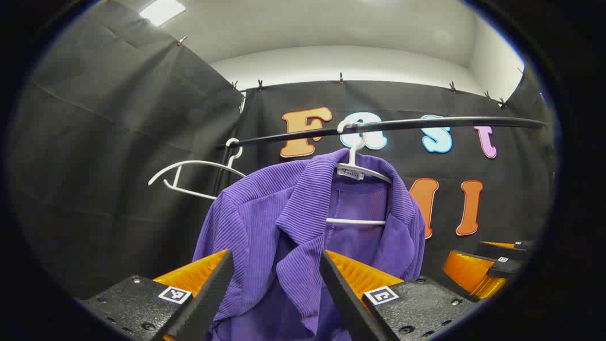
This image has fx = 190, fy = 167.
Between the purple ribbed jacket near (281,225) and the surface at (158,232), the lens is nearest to the purple ribbed jacket near (281,225).
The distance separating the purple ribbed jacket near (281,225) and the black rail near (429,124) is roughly 0.29 m.
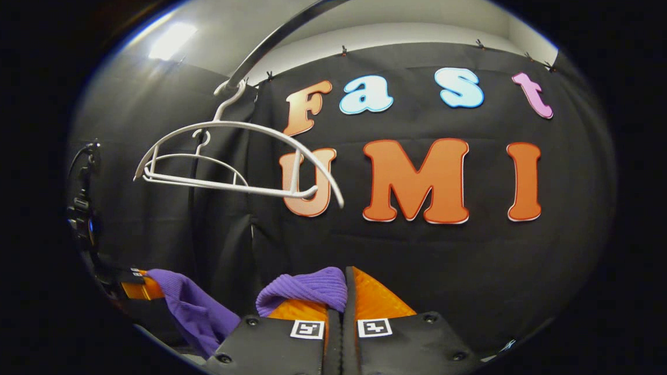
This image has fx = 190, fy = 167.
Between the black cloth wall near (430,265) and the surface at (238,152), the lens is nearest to the black cloth wall near (430,265).
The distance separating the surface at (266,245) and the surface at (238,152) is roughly 0.73 m.
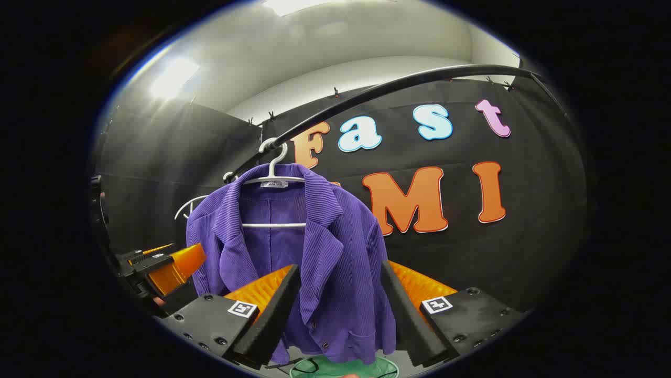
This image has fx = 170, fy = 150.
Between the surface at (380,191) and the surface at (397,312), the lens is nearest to the surface at (397,312).
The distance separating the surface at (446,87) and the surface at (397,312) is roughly 1.29 m.
